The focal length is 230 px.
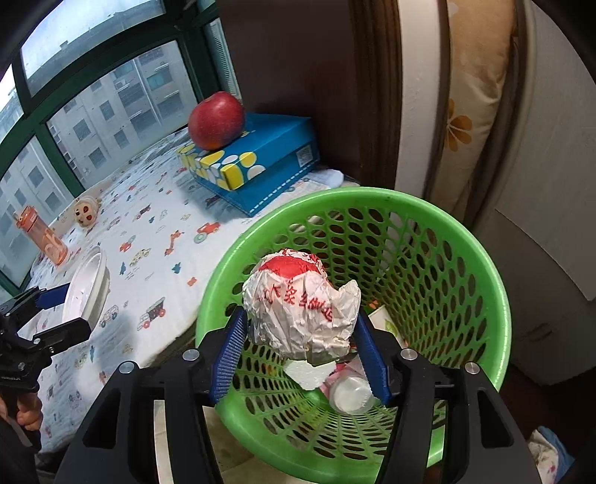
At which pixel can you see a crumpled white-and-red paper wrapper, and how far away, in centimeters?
[298, 298], 9.2 centimeters

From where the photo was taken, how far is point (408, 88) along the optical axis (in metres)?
0.283

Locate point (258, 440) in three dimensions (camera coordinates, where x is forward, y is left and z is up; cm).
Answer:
(11.3, 2.6, -12.4)

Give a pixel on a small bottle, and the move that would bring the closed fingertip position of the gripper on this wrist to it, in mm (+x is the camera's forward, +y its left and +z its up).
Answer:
(349, 395), offset (147, -73, -166)

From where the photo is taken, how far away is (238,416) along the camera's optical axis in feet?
0.414

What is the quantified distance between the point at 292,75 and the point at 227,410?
399 mm

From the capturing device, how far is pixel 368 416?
239 millimetres

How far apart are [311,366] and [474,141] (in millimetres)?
566

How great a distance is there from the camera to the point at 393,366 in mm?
71

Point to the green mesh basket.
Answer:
(498, 298)

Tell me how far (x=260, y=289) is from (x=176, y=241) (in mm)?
293

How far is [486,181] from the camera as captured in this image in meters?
0.499

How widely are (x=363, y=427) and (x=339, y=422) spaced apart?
3.9cm

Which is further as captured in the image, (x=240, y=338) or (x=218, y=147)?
(x=218, y=147)

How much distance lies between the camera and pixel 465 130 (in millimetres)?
349

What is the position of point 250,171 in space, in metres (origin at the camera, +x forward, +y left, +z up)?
(0.271, 0.059, 0.104)

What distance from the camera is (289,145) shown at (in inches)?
11.50

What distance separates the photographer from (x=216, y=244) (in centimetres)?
29.9

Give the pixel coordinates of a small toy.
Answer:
(87, 212)

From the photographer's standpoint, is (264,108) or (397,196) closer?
(397,196)

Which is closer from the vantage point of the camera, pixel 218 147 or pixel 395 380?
pixel 395 380

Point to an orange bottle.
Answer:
(42, 235)
